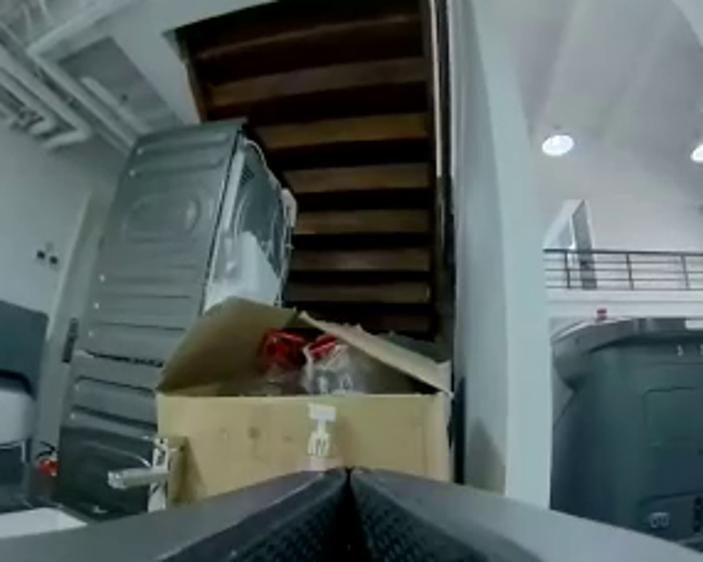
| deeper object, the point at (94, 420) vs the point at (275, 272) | the point at (275, 272) |
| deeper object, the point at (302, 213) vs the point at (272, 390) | the point at (302, 213) |
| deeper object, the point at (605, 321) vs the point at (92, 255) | the point at (92, 255) |
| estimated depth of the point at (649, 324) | 30 inches |
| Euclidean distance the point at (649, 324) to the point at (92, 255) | 127 inches |
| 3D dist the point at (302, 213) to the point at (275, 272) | 38 inches |
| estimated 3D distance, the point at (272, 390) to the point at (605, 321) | 35 inches |
